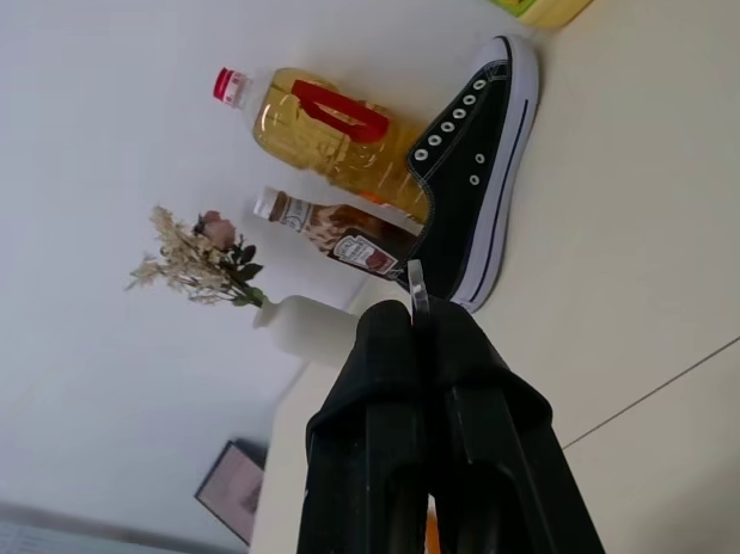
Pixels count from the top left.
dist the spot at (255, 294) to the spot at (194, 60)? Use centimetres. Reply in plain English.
Between the spot at (255, 294) and the spot at (194, 60), the distance is 28.1 cm.

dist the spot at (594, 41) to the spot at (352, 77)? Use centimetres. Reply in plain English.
Between the spot at (594, 41) and the spot at (352, 77), the distance is 25.2 cm.

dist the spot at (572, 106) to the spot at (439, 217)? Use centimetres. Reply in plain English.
Between the spot at (572, 106) and the spot at (439, 217), the distance is 13.5 cm.

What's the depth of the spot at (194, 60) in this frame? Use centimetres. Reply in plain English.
From the viewpoint of this photo, the spot at (194, 60) is 51.8 cm away.

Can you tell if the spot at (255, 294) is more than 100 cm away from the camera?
no

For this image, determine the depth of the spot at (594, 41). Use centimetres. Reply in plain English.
The spot at (594, 41) appears at a camera distance of 37.3 cm.

